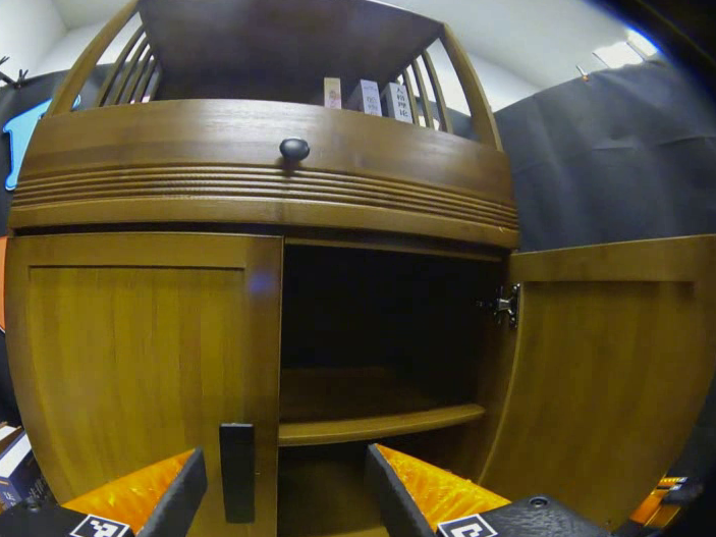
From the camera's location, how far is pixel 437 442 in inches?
16.75

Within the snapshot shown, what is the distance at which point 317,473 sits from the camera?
1.792ft

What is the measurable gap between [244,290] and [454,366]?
31.8cm

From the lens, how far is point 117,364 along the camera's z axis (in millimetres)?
206

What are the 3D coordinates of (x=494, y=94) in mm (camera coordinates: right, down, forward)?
(676, -932, 1224)

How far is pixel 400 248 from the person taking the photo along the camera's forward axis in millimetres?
306

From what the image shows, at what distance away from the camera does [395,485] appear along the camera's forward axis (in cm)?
9.7

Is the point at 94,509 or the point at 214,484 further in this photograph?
the point at 214,484

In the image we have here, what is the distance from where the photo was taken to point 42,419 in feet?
0.537

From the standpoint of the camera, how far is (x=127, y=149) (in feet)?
0.705

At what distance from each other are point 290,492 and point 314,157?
61.7 centimetres

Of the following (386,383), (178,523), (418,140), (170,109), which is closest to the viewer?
(178,523)

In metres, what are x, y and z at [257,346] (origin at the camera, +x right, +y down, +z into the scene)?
(-0.084, 0.075, 0.257)

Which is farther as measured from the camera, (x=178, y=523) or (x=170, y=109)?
(x=170, y=109)

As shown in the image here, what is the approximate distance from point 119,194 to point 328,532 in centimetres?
58.3

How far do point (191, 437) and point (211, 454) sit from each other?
0.094 ft

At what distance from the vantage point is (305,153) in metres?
0.263

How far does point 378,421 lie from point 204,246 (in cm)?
26.8

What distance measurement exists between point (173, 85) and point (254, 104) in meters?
0.522

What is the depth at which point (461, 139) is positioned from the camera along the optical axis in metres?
0.347

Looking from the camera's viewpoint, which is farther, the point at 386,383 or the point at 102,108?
the point at 386,383

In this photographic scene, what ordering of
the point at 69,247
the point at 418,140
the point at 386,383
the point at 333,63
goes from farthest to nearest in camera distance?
the point at 333,63
the point at 386,383
the point at 418,140
the point at 69,247

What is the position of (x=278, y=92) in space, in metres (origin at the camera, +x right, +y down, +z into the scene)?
(-0.159, -0.479, 0.650)
